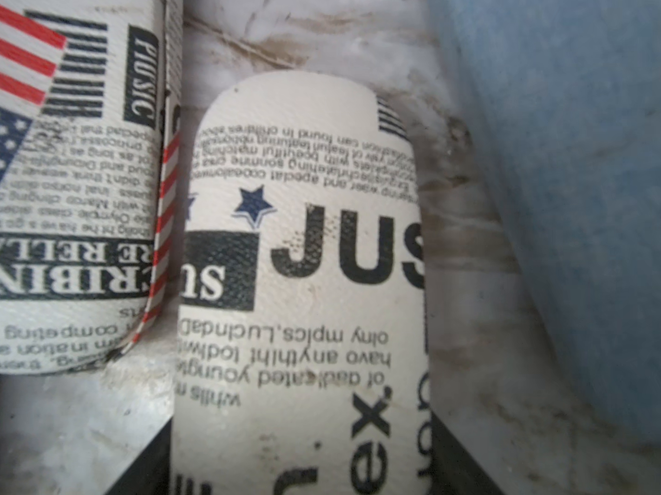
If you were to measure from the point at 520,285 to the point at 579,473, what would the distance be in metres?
0.05

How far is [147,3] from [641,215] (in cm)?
14.1

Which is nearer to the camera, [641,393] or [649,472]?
[641,393]

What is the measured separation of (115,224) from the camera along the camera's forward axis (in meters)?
0.08

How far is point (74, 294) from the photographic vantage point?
76 millimetres

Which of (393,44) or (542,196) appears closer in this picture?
(542,196)

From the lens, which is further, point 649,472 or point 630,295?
point 649,472

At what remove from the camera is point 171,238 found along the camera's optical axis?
0.10m

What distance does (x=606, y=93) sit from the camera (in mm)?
81

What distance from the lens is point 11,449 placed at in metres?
0.09

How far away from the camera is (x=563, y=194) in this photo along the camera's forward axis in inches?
3.23

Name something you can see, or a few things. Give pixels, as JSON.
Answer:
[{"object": "newspaper-print glasses case", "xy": [299, 252]}]

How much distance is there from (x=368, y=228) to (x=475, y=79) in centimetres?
5.7

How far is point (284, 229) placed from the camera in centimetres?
6.6

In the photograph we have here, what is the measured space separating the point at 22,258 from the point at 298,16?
0.368ft

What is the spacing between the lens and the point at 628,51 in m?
0.08

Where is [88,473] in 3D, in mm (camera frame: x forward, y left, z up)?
(95, 78, -68)

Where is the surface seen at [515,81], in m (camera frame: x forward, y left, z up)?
(0.085, -0.048, 0.041)
